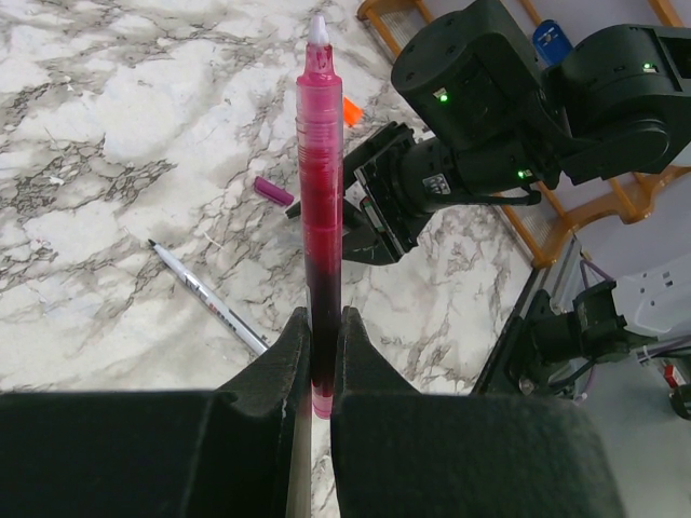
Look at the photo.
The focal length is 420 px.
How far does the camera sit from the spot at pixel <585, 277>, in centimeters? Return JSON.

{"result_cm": 79.9}

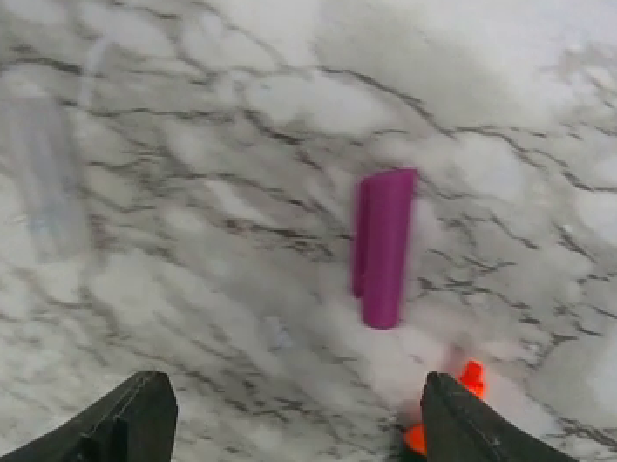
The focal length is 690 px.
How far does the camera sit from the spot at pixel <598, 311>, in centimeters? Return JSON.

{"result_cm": 18.8}

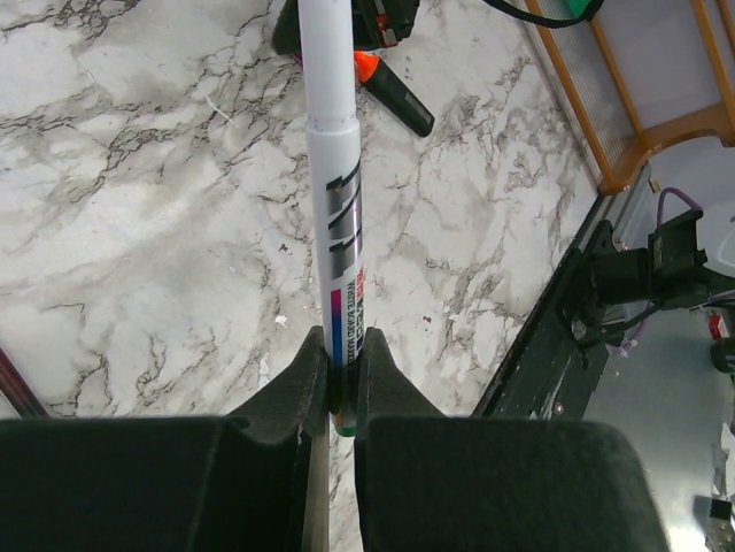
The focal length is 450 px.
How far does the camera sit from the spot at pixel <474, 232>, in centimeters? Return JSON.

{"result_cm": 42.6}

